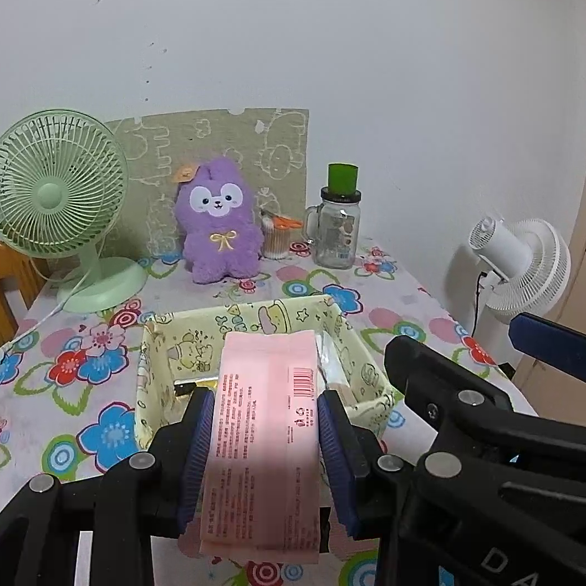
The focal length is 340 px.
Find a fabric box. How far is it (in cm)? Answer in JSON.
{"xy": [182, 345], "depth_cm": 34.4}
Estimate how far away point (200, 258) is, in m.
0.552
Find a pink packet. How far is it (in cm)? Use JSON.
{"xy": [263, 465], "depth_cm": 10.5}
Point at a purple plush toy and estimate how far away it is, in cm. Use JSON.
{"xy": [213, 207], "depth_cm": 54.4}
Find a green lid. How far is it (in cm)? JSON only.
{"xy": [342, 175], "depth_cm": 52.6}
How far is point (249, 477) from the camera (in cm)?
10.2
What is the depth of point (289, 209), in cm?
67.7
